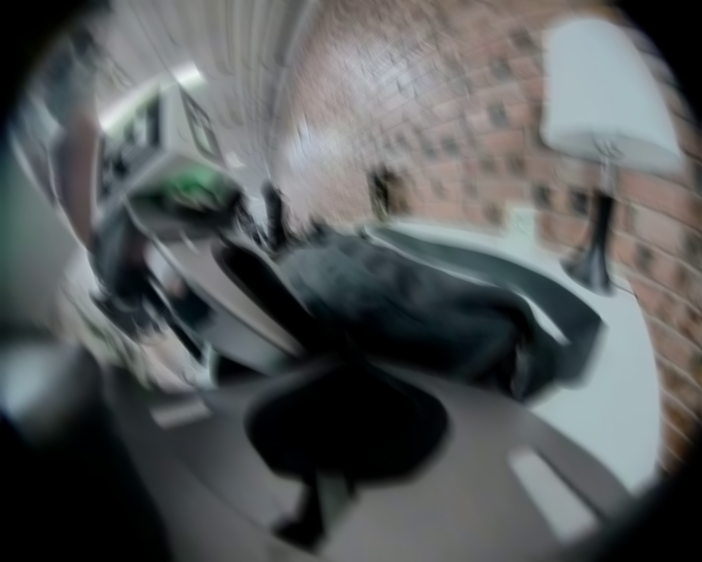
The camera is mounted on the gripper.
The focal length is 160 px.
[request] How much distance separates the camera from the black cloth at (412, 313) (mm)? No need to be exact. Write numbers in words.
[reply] ninety-six millimetres
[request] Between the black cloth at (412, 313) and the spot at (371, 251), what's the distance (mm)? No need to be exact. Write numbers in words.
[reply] eighty-nine millimetres
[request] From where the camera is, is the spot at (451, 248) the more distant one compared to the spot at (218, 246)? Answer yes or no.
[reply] yes
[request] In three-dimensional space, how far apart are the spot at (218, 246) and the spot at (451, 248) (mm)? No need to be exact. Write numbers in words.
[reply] two hundred seventy-four millimetres
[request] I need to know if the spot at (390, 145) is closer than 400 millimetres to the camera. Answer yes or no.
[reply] no
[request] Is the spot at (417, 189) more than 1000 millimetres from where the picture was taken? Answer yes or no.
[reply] no
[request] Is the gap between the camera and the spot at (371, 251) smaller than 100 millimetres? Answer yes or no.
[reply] no
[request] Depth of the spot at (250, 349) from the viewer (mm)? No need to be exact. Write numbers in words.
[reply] seventy-one millimetres
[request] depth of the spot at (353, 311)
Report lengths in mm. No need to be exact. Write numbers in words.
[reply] one hundred thirteen millimetres
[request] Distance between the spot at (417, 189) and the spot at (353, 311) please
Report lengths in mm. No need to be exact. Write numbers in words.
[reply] five hundred seventy-three millimetres
